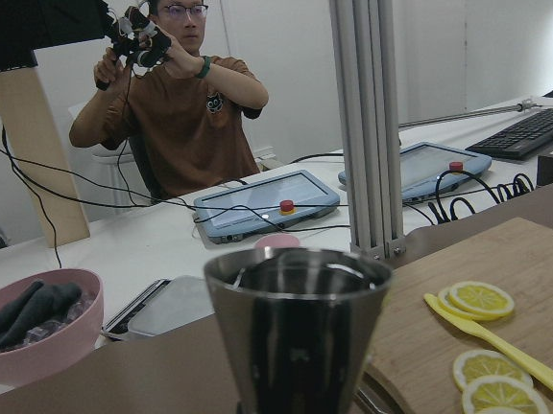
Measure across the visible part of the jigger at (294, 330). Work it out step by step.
Physical size: about 3.5 cm
Opposite edges: (221, 330), (372, 330)
Apparent size = 372 - 221 = 151 px
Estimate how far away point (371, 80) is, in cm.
48.8
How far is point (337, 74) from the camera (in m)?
0.496
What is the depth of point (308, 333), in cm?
9.4
